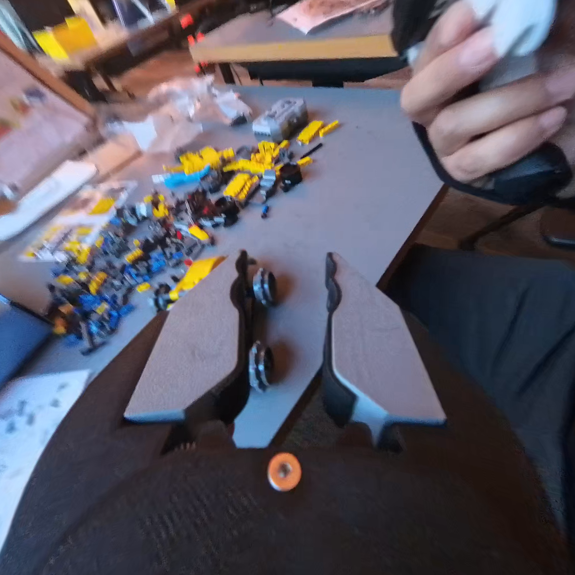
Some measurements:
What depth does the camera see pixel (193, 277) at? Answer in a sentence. The camera is 257 millimetres from pixel (193, 277).
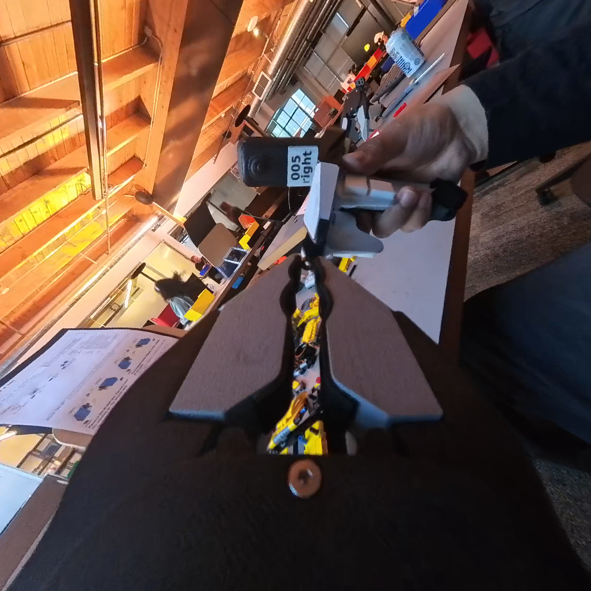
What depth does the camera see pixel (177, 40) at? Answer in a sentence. The camera is 3715 millimetres from pixel (177, 40).
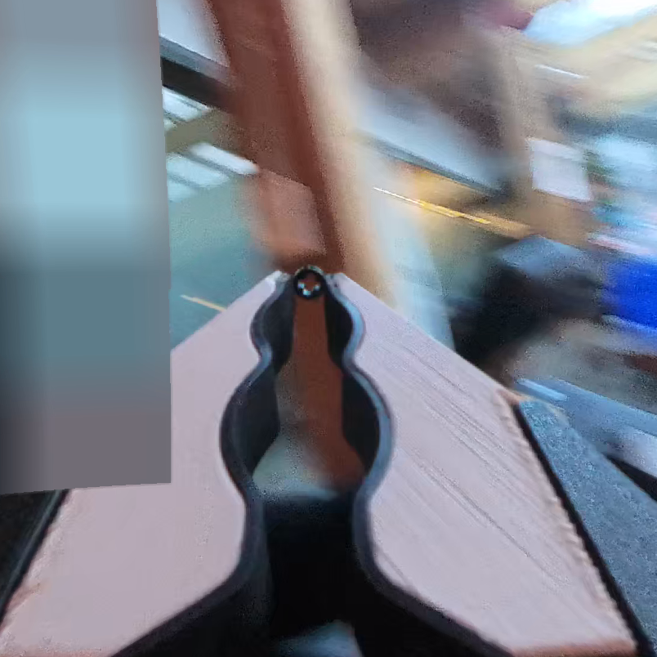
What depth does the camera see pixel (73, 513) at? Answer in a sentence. The camera is 77 millimetres from pixel (73, 513).
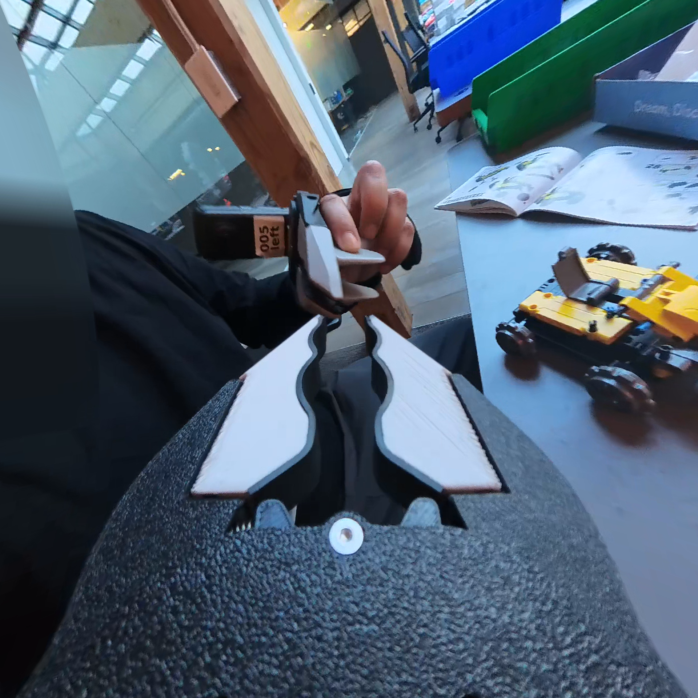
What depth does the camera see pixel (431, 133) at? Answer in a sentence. The camera is 3570 millimetres from pixel (431, 133).
